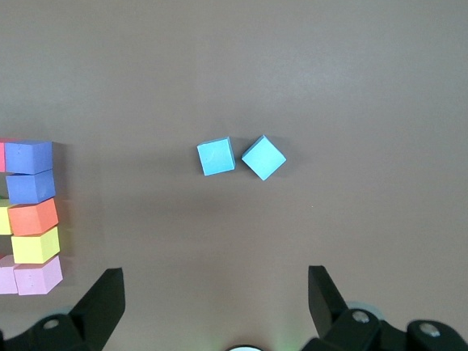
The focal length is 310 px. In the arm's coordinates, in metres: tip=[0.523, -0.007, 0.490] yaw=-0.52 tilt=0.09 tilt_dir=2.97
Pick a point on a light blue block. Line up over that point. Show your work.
Light blue block: pixel (263, 157)
Spot straight below the gripper: (247, 155)
Error right in the image ≈ 0.029 m
Error up in the image ≈ -0.003 m
Image right, in the arm's axes = (cos(yaw), sin(yaw)) = (cos(-0.52), sin(-0.52)) = (0.868, -0.497)
Image up, in the arm's axes = (-sin(yaw), cos(yaw)) = (0.497, 0.868)
Move = error right × image right + error up × image up = 0.029 × (0.868, -0.497) + (-0.003) × (0.497, 0.868) = (0.024, -0.017) m
Target = tip + move = (0.523, -0.007) + (0.024, -0.017) = (0.547, -0.024) m
Distance to move = √(0.024² + (-0.017)²) = 0.029 m
Lined up already (within 0.02 m)? 0.029 ≥ 0.02, so no
